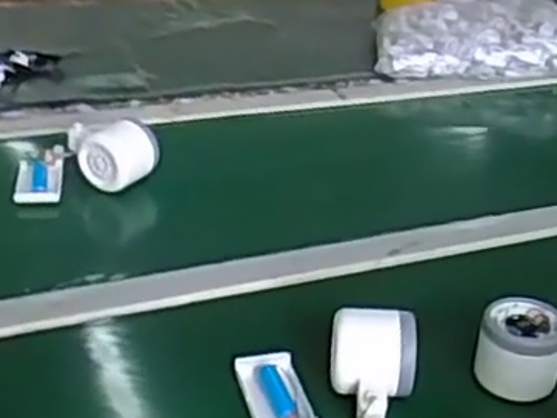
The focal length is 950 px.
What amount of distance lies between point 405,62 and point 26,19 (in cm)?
49.8

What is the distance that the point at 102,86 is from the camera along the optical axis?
3.734ft

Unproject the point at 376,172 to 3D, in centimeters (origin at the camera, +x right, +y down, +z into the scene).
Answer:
(10.2, -3.8, 98.7)

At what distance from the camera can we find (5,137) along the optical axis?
963 millimetres

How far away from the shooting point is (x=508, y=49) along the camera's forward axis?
1.19 metres

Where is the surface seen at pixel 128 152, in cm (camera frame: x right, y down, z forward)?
(-13.8, -5.2, 89.0)

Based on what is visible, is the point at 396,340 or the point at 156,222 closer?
the point at 396,340

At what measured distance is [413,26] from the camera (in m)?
1.21

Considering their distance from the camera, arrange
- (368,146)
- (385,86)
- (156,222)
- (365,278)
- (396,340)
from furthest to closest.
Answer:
(385,86) → (368,146) → (156,222) → (365,278) → (396,340)

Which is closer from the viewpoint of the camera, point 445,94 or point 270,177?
point 270,177

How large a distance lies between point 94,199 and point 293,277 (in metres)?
0.25

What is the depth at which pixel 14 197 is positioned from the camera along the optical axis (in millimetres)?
861

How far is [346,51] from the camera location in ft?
4.50

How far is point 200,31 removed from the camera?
1.32m

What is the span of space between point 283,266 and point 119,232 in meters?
0.20

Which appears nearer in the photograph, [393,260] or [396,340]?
[396,340]

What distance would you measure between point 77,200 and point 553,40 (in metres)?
0.65

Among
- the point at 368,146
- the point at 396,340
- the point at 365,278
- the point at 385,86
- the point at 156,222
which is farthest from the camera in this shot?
the point at 385,86

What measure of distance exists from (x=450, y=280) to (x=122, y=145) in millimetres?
328

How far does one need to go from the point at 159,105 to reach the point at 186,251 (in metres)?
0.24

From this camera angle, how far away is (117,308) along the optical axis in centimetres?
70.3

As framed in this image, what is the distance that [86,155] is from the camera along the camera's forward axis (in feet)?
2.91

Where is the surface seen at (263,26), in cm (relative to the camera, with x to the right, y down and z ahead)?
(-2.0, -25.8, 135.5)
